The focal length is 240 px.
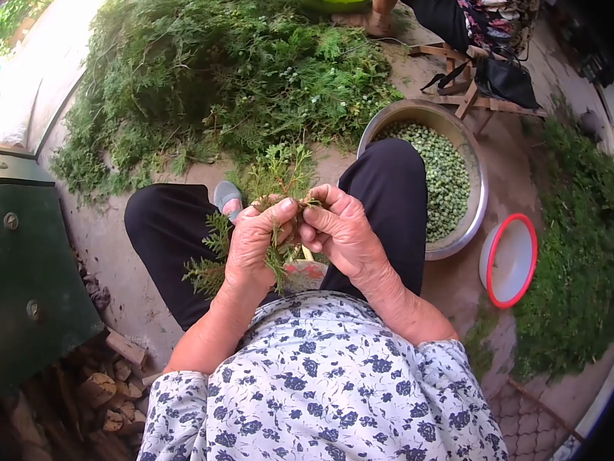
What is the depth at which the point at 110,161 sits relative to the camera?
0.686 m

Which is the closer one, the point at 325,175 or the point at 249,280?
the point at 249,280

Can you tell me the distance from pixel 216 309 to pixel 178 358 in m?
0.102

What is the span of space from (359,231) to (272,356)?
16.7 cm

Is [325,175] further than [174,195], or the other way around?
[325,175]

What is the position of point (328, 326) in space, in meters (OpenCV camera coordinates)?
(0.028, 0.114, 0.268)

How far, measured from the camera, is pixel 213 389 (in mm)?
194

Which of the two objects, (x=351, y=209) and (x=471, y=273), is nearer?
(x=351, y=209)

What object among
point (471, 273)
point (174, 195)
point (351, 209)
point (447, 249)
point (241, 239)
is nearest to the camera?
point (241, 239)

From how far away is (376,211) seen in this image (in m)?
0.341

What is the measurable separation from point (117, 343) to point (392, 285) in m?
1.096

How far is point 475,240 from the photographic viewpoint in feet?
2.563

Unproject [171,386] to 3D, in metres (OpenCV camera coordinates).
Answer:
(-0.161, 0.193, 0.209)

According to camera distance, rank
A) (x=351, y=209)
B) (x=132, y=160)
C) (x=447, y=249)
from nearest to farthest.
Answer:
1. (x=351, y=209)
2. (x=447, y=249)
3. (x=132, y=160)

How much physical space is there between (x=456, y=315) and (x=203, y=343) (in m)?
0.959

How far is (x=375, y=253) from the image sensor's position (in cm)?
26.0

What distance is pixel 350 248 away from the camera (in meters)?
0.260

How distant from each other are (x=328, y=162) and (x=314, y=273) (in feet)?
1.307

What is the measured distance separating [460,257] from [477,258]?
9.9cm

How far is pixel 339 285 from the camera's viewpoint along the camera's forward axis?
0.415 meters

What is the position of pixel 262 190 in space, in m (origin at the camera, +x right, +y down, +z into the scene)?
(-0.137, -0.124, 0.729)

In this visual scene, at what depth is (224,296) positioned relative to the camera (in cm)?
25.4

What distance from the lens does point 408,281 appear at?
352mm
